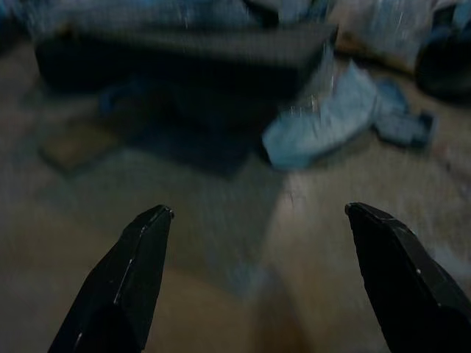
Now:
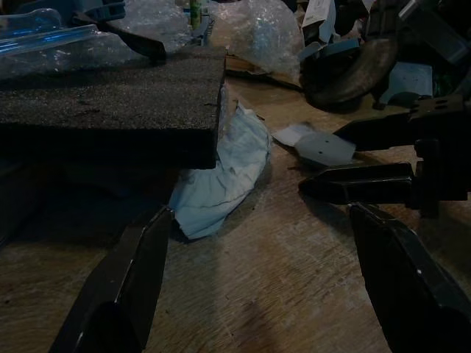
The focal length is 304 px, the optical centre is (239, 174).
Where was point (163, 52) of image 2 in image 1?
[277, 20]
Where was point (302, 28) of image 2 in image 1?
[433, 12]
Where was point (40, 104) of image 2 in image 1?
[170, 42]
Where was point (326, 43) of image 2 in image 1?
[459, 29]
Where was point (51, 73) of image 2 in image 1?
[183, 28]
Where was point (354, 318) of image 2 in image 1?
hidden
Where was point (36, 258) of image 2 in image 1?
[144, 160]
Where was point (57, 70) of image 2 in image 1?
[187, 25]
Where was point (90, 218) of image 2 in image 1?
[186, 143]
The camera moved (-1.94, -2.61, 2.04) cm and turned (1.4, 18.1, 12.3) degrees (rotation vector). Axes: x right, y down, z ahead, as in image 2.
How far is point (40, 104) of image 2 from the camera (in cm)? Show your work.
Same point in image 1: (170, 42)
Lens distortion: small
Corrected for the turn = (170, 42) rotated by (-1.4, -18.1, -12.3) degrees = (28, 63)
Parallax in y = 63 - 104 = -41 px
Pixels from centre = 63 - 174 = -111 px
Depth = (focal length * move down - pixels from centre * move ahead) / parallax = (304 * (-2.61) - (-111) * 2.04) / (-41) = (-793.44 - (-226.44)) / (-41) = -567 / (-41) = 13.8 cm
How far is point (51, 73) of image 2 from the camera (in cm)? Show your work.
Same point in image 1: (183, 28)
Lens distortion: small
Corrected for the turn = (183, 28) rotated by (-1.4, -18.1, -12.3) degrees = (41, 46)
Parallax in y = 46 - 73 = -27 px
Pixels from centre = 46 - 174 = -128 px
Depth = (focal length * move down - pixels from centre * move ahead) / parallax = (304 * (-2.61) - (-128) * 2.04) / (-27) = (-793.44 - (-261.12)) / (-27) = -532.32 / (-27) = 19.7 cm
